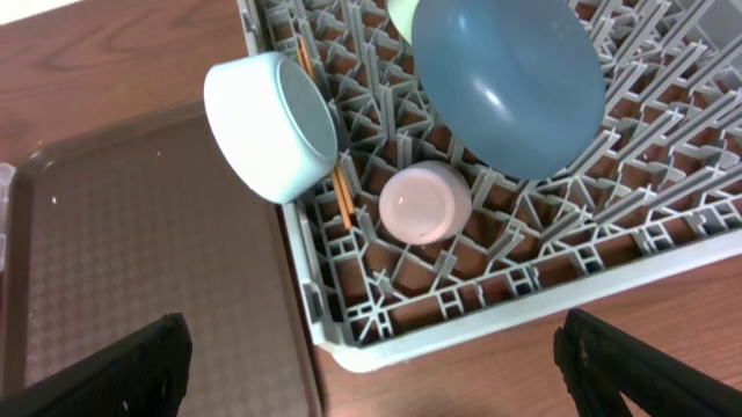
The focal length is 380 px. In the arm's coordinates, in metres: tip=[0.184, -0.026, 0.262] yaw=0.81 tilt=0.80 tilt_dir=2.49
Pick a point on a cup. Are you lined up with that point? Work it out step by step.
Cup: at (271, 125)
Spot straight below the gripper: (398, 349)
Error right in the image ≈ -0.077 m
Error up in the image ≈ 0.138 m
Image right, in the arm's axes = (cos(yaw), sin(yaw)) = (cos(0.81), sin(0.81)) = (0.689, 0.724)
Image up, in the arm's axes = (-sin(yaw), cos(yaw)) = (-0.724, 0.689)
Move = error right × image right + error up × image up = -0.077 × (0.689, 0.724) + 0.138 × (-0.724, 0.689) = (-0.153, 0.039) m
Target = tip + move = (0.184, -0.026) + (-0.153, 0.039) = (0.031, 0.013) m
Length of the move = √((-0.153)² + 0.039²) = 0.158 m
Lined up (within 0.02 m)? 0.158 ≥ 0.02, so no
